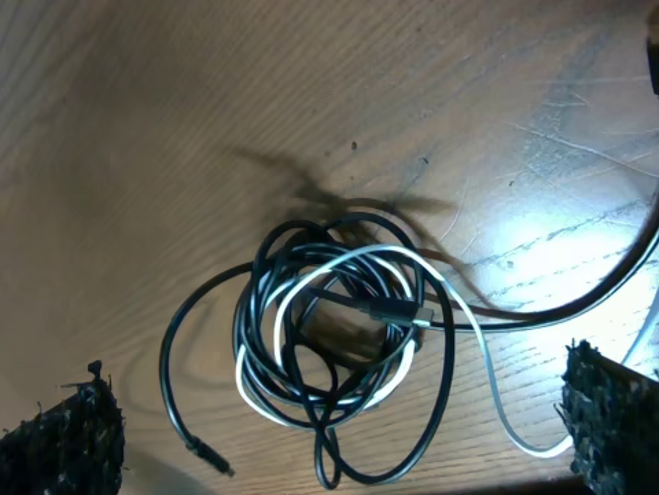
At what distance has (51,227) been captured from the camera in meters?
0.38

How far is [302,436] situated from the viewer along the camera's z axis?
345 millimetres

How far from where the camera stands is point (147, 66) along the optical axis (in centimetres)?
26.6

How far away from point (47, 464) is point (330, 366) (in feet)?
0.74

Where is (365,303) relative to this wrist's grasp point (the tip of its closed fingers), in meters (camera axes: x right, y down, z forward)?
(0.020, -0.005, 0.139)

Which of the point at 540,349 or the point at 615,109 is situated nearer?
the point at 615,109

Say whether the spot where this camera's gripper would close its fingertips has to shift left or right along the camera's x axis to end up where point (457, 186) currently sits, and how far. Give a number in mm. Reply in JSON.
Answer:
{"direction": "right", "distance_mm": 62}

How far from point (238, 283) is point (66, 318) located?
237mm

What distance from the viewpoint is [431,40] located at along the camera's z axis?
7.61 inches

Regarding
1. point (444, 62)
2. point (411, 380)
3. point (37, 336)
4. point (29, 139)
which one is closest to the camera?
point (444, 62)

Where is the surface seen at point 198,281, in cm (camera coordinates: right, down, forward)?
(-9.5, 2.5, 32.4)

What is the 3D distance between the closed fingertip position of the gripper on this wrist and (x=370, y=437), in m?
0.24

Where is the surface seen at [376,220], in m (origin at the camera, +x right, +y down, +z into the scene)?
(0.025, -0.014, 0.235)

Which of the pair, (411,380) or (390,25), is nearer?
(390,25)

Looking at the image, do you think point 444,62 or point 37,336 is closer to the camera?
point 444,62

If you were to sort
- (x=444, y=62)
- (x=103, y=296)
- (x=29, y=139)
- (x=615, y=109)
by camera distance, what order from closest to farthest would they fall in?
(x=615, y=109) → (x=444, y=62) → (x=29, y=139) → (x=103, y=296)

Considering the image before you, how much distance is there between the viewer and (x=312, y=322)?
28.9cm

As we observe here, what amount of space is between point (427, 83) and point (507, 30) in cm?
3.8

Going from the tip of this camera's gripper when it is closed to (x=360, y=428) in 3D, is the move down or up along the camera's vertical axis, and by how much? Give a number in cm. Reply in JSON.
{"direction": "down", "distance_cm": 9.2}

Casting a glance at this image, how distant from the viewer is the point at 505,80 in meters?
0.19

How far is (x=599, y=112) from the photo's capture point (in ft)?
0.58

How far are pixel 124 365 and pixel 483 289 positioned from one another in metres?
0.35

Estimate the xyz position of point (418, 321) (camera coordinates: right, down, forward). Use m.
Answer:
(0.046, 0.038, 0.233)

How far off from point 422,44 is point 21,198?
1.205 feet

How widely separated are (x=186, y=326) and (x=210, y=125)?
0.17 metres

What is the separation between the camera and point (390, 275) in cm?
23.4

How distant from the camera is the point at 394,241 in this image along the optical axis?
0.24 metres
